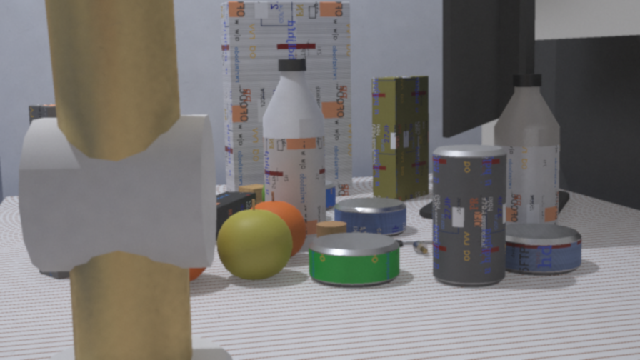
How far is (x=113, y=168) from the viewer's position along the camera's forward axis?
0.444 m

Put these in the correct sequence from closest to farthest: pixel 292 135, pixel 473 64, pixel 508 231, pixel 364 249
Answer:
pixel 364 249, pixel 508 231, pixel 292 135, pixel 473 64

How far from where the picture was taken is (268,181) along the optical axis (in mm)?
930

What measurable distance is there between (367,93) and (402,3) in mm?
173

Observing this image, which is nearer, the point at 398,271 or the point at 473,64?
the point at 398,271

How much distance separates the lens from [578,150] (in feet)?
4.575

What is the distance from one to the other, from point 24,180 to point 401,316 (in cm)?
34.8

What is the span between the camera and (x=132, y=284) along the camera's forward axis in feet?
1.508

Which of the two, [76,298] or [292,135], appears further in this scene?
[292,135]

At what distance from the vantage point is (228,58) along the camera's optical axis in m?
1.220

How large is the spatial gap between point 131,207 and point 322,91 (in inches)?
33.05

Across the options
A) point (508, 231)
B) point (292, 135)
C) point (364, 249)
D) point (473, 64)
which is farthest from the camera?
point (473, 64)

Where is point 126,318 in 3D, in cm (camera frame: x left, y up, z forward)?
(10.3, -7.3, 46.1)

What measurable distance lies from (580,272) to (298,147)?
0.308 metres

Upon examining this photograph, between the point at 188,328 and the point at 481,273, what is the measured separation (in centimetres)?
35.3

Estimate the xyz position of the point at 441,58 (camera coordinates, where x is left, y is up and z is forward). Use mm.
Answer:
(-220, 221, 1575)

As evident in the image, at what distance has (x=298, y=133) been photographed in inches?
35.75

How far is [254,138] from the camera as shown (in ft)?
4.063

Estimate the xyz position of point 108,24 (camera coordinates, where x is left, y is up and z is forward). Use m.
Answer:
(0.104, 0.076, 0.426)

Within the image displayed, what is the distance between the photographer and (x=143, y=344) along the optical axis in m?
0.466

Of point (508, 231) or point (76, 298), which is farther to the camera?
point (508, 231)

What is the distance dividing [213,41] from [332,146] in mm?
332

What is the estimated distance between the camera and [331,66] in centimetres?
126.3
